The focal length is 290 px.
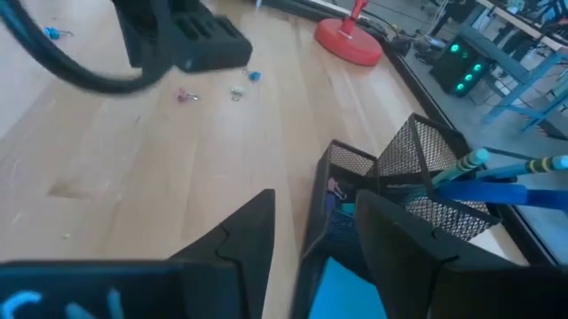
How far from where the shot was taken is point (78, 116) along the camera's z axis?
25.8cm

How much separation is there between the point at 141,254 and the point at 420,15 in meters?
5.335

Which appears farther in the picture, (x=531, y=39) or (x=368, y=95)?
(x=531, y=39)

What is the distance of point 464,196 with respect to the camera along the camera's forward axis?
0.561 feet

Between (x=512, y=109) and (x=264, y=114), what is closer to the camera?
(x=264, y=114)

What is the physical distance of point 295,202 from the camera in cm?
27.9

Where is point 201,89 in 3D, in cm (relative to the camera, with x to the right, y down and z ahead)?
(-10.0, -8.1, 34.7)

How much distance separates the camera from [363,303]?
224 millimetres

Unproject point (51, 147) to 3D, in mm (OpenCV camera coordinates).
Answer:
(-186, -8, 228)

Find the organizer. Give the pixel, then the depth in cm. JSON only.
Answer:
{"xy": [320, 200], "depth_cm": 24.8}

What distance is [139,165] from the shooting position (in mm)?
246

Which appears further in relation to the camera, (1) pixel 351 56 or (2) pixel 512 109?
(2) pixel 512 109

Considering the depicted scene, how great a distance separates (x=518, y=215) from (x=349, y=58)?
0.376 metres

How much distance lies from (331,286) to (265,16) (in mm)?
537

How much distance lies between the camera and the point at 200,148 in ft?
0.929

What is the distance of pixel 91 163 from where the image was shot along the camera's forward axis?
0.232 meters

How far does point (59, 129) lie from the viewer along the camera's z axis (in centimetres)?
24.2

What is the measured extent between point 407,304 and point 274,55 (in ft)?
1.504
